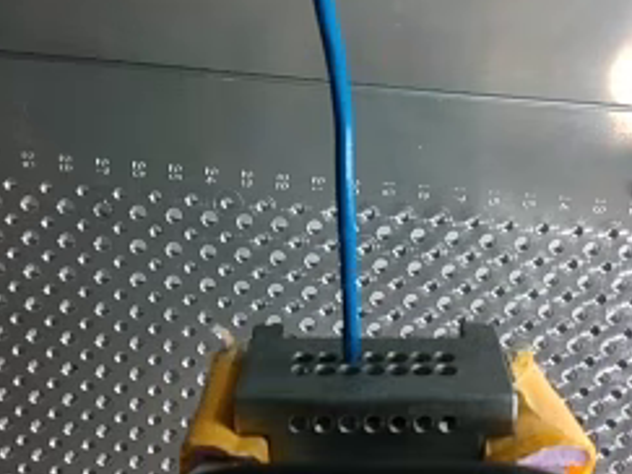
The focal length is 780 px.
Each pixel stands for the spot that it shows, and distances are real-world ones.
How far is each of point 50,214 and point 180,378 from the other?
0.121 metres

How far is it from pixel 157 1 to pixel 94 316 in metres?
0.182

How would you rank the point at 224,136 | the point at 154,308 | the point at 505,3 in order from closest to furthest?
1. the point at 505,3
2. the point at 224,136
3. the point at 154,308

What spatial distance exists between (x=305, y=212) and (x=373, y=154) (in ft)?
0.165

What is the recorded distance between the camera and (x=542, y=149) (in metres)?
0.429

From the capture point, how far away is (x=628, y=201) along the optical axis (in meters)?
0.434

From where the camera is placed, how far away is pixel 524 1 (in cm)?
40.9

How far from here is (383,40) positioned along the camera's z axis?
418mm

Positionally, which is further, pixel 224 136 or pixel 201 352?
pixel 201 352

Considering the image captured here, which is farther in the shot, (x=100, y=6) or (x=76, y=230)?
(x=76, y=230)

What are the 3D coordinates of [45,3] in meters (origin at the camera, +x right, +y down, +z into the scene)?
(-0.140, -0.120, 0.422)

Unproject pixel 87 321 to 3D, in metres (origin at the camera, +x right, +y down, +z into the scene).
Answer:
(-0.136, 0.051, 0.474)

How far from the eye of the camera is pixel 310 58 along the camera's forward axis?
1.388ft

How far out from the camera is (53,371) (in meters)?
0.479

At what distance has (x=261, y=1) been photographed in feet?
1.366

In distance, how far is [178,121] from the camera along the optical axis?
1.428 feet

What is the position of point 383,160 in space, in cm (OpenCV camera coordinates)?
(3.8, -4.3, 43.5)

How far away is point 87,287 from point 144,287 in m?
0.033

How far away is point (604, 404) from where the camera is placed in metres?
0.469

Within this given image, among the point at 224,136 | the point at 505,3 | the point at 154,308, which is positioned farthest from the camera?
the point at 154,308

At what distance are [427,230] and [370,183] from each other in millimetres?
43

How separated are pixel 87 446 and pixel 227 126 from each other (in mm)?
221
